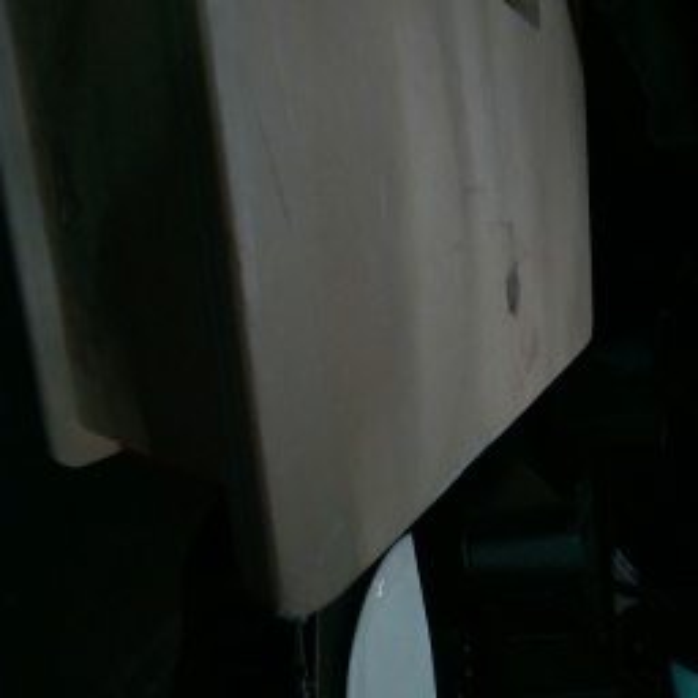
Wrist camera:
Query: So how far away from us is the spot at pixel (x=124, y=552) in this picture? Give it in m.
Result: 0.133 m.
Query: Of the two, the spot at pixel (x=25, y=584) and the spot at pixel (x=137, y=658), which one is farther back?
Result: The spot at pixel (x=137, y=658).
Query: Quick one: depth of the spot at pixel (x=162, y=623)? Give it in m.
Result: 0.142 m.
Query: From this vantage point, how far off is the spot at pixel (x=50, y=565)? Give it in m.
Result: 0.120 m.
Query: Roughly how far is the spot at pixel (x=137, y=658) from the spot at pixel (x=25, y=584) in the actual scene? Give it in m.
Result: 0.039 m.
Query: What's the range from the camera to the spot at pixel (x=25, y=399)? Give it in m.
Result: 0.115 m.
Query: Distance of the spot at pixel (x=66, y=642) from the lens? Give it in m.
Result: 0.123 m.
